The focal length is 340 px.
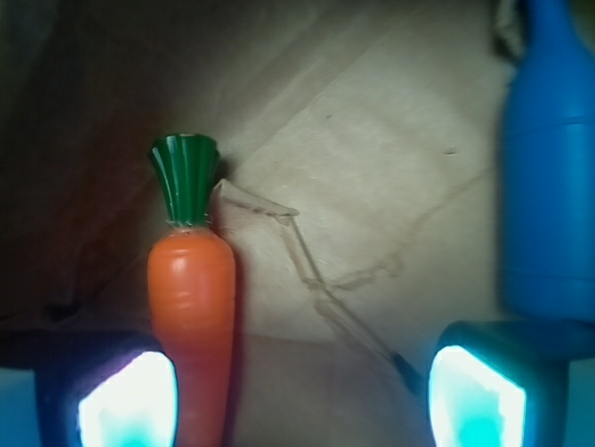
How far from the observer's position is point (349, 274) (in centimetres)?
12.2

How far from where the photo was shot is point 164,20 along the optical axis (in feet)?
0.357

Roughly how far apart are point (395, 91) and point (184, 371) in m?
0.122

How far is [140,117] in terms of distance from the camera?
12.0 cm

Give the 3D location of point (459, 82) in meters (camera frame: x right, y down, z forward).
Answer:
(0.059, -0.051, 0.121)

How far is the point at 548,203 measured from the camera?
9.1 cm

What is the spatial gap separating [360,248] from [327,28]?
8.5cm

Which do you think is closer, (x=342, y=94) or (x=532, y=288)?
(x=532, y=288)

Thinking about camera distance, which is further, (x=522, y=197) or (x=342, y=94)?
(x=342, y=94)

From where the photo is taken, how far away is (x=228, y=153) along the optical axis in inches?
5.28

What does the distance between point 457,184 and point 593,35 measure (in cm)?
7.8

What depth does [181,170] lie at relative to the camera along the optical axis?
10.9cm

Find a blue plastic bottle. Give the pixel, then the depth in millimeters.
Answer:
(562,180), 90 millimeters

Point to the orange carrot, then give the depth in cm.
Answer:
(191, 321), 10.5 cm

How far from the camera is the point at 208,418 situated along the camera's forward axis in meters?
0.106

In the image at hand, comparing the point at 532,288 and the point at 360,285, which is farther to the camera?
the point at 360,285

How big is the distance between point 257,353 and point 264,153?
77mm

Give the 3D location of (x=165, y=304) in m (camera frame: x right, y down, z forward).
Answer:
(-0.042, 0.026, 0.105)

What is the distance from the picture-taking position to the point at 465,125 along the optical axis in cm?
11.9
